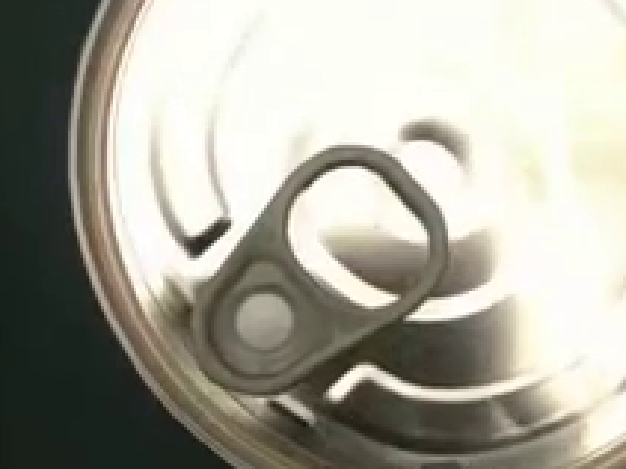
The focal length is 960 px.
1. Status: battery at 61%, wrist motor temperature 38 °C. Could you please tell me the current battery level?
The battery is at 61%.
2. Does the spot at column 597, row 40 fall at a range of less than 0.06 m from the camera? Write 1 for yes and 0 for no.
0
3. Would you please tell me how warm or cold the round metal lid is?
I'm sorry, but I can't tell the lid's temperature from a photo.
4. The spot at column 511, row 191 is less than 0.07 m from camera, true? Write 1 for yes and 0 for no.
0
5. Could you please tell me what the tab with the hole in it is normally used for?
It is normally used for pulling the lid open.
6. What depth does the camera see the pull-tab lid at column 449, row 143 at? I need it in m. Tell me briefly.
Along the camera's viewing axis, the pull-tab lid at column 449, row 143 is 0.128 m out.
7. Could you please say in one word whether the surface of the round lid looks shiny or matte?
Shiny
